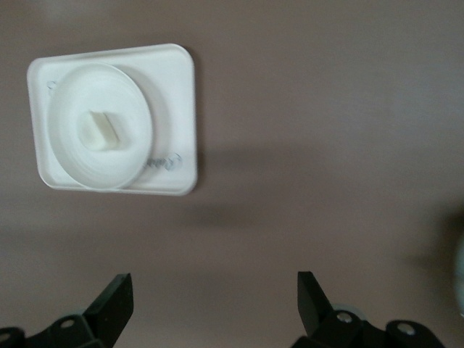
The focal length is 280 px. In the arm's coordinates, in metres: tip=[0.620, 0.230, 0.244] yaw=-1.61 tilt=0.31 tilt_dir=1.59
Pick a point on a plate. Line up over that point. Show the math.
Plate: pixel (96, 87)
Going straight down, the gripper lands at: (277, 195)
Offset right in the picture: about -0.293 m
Offset up in the picture: about 0.164 m
Picture right, in the arm's axes = (cos(yaw), sin(yaw)) = (cos(-1.61), sin(-1.61)) = (-0.039, -0.999)
Picture up, in the arm's axes = (-sin(yaw), cos(yaw)) = (0.999, -0.039)
Move = offset right * picture right + offset up * picture up = -0.293 * (-0.039, -0.999) + 0.164 * (0.999, -0.039) = (0.175, 0.286) m
Target = tip + move = (0.620, 0.230) + (0.175, 0.286) = (0.795, 0.516) m
Distance to move = sqrt(0.175^2 + 0.286^2) = 0.335 m
Lined up before the move (within 0.02 m)? 0.335 >= 0.02, so no
